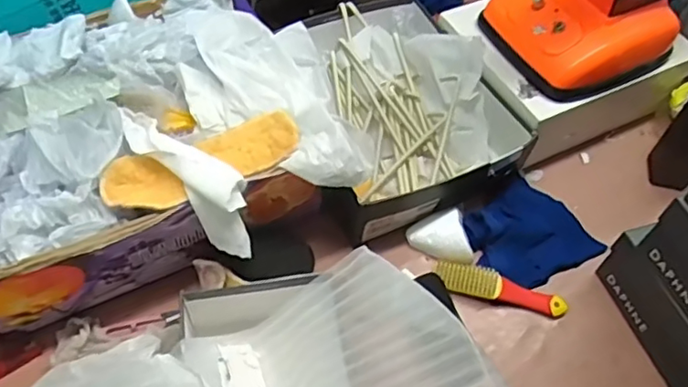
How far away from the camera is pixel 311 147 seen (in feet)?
2.083

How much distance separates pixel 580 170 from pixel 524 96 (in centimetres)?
17.3

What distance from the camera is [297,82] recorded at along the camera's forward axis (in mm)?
658

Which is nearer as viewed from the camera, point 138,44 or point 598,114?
point 138,44

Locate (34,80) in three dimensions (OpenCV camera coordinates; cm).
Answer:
(-33.6, -12.2, 65.4)

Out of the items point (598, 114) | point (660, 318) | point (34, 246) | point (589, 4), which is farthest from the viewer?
point (598, 114)

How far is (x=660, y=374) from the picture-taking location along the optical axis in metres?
0.674

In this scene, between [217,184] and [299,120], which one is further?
[299,120]

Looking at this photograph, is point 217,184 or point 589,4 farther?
point 589,4

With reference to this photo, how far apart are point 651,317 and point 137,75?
2.067 feet

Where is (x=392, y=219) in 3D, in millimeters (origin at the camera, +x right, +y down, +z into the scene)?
(59, 31, 731)

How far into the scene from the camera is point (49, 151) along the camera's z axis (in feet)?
1.975

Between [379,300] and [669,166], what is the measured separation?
466mm

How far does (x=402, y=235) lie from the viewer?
74.6cm

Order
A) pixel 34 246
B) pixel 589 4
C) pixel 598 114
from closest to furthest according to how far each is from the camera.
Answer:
pixel 34 246 < pixel 589 4 < pixel 598 114

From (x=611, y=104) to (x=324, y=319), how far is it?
514 millimetres

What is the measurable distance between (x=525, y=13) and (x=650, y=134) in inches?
11.38

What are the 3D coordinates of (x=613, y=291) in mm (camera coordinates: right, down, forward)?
(323, 118, 721)

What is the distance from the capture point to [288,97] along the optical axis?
2.150 feet

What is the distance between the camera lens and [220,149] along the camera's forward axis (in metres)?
0.632

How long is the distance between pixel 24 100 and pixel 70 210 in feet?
0.534

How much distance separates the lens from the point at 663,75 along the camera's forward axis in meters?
0.837

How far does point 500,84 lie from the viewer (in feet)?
2.521
